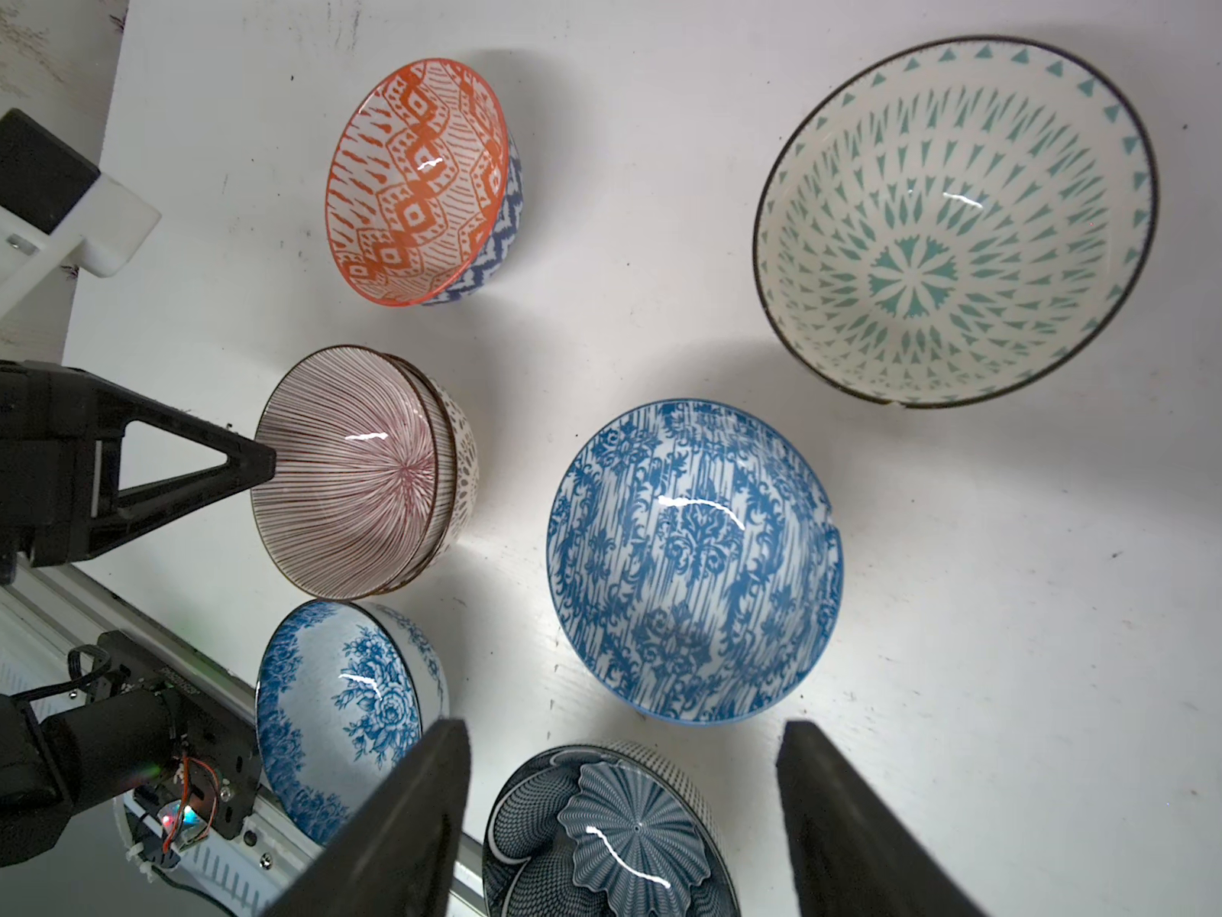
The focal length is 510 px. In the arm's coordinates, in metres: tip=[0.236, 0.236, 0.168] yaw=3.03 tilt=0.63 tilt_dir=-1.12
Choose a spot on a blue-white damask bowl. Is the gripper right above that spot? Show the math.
Blue-white damask bowl: pixel (693, 533)
Spot straight below the gripper: (733, 595)
Error right in the picture ≈ -0.020 m
Error up in the picture ≈ 0.026 m
Picture right, in the arm's axes = (cos(yaw), sin(yaw)) = (cos(3.03), sin(3.03)) = (-0.994, 0.111)
Picture up, in the arm's axes = (-sin(yaw), cos(yaw)) = (-0.111, -0.994)
Move = error right × picture right + error up × picture up = -0.020 × (-0.994, 0.111) + 0.026 × (-0.111, -0.994) = (0.017, -0.028) m
New position = tip + move = (0.236, 0.236) + (0.017, -0.028) = (0.253, 0.208) m
Length of the move = √(0.017² + (-0.028)²) = 0.033 m
Lined up (within 0.02 m)? 0.033 ≥ 0.02, so no
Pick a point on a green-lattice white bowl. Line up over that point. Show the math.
Green-lattice white bowl: pixel (957, 212)
Spot straight below the gripper: (733, 595)
Error right in the picture ≈ 0.093 m
Error up in the picture ≈ 0.153 m
Picture right, in the arm's axes = (cos(yaw), sin(yaw)) = (cos(3.03), sin(3.03)) = (-0.994, 0.111)
Picture up, in the arm's axes = (-sin(yaw), cos(yaw)) = (-0.111, -0.994)
Move = error right × picture right + error up × picture up = 0.093 × (-0.994, 0.111) + 0.153 × (-0.111, -0.994) = (-0.109, -0.142) m
New position = tip + move = (0.236, 0.236) + (-0.109, -0.142) = (0.127, 0.094) m
Length of the move = √((-0.109)² + (-0.142)²) = 0.179 m
Lined up already (within 0.02 m)? 0.179 ≥ 0.02, so no
